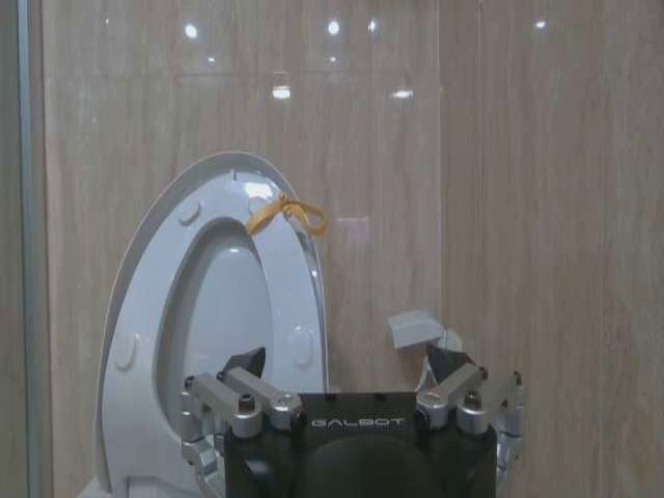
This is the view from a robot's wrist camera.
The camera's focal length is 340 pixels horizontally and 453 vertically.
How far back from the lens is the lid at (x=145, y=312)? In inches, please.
22.9 inches

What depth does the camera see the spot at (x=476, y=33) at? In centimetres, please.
66.4 centimetres

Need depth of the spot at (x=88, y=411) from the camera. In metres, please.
0.864 metres

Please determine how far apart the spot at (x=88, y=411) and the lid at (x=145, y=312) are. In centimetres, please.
47.8 centimetres

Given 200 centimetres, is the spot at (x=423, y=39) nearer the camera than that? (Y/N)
Y

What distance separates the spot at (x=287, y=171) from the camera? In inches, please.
35.2 inches

